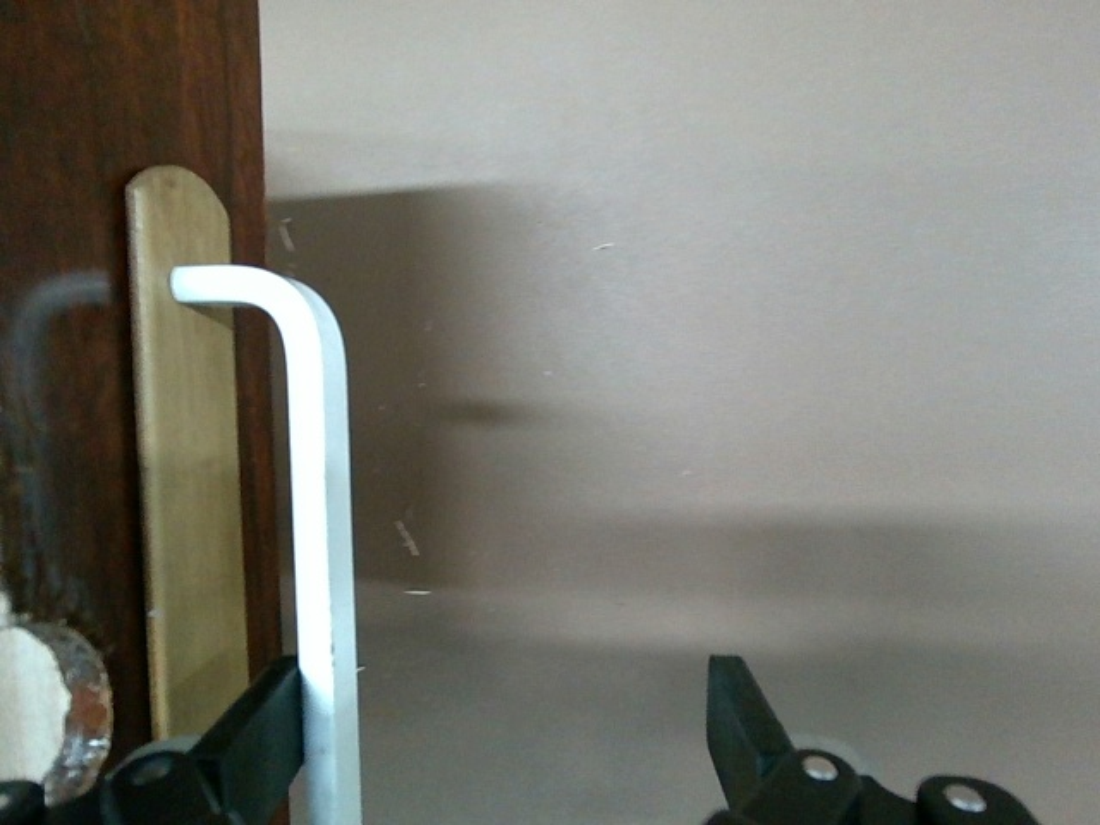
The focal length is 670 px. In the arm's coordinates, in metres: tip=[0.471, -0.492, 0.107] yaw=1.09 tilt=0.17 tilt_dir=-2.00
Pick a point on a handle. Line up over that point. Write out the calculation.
Handle: pixel (322, 516)
Going straight down, the gripper lands at: (578, 541)
Offset right in the picture ≈ -0.031 m
Offset up in the picture ≈ 0.047 m
Picture right, in the arm's axes = (cos(yaw), sin(yaw)) = (cos(1.09), sin(1.09)) = (0.462, 0.887)
Picture up, in the arm's axes = (-sin(yaw), cos(yaw)) = (-0.887, 0.462)
Move = offset right × picture right + offset up × picture up = -0.031 × (0.462, 0.887) + 0.047 × (-0.887, 0.462) = (-0.056, -0.006) m
Target = tip + move = (0.471, -0.492) + (-0.056, -0.006) = (0.415, -0.498) m
Distance to move = √((-0.056)² + (-0.006)²) = 0.056 m
Lined up already (within 0.02 m)? 0.056 ≥ 0.02, so no
